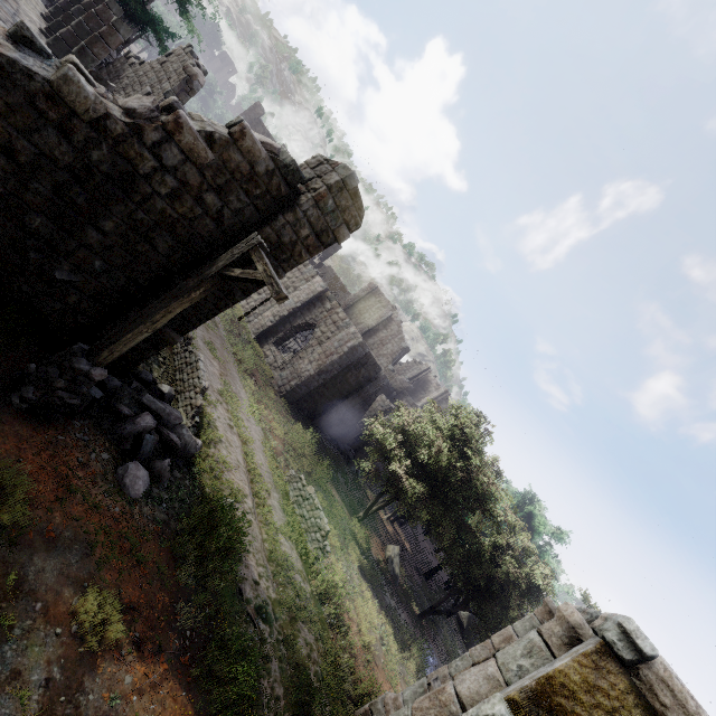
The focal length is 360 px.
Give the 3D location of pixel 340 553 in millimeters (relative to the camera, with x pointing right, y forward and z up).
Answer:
(-715, 14766, -8052)

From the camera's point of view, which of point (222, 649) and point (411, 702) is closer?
point (222, 649)

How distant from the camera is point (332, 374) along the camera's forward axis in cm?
2139

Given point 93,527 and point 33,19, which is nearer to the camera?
point 93,527

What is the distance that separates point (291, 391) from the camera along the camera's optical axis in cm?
2062

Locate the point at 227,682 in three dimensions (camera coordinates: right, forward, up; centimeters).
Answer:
(-219, 601, -545)

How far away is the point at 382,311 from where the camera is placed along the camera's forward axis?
149ft

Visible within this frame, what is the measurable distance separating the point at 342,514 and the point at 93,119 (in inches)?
678

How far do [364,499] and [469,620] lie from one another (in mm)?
25110

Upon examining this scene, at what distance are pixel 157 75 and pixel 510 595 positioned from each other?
3062 centimetres

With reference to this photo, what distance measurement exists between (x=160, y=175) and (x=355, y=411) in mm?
22369

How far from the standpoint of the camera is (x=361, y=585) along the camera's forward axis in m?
14.7

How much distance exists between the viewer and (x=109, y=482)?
6.56 m

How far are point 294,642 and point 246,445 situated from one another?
600cm

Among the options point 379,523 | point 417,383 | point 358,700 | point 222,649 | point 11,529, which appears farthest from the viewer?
point 417,383

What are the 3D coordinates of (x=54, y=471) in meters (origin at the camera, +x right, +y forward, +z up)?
(-4.84, 5.70, -1.81)

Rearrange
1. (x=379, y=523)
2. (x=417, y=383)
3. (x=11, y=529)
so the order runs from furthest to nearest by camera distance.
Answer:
(x=417, y=383)
(x=379, y=523)
(x=11, y=529)

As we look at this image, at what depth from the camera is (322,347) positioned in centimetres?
2100

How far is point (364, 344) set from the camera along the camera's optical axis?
67.8ft

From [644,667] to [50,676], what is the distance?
641 centimetres

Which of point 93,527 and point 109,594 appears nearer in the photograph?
point 109,594

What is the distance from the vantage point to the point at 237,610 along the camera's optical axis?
738cm

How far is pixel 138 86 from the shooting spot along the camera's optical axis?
53.0 feet
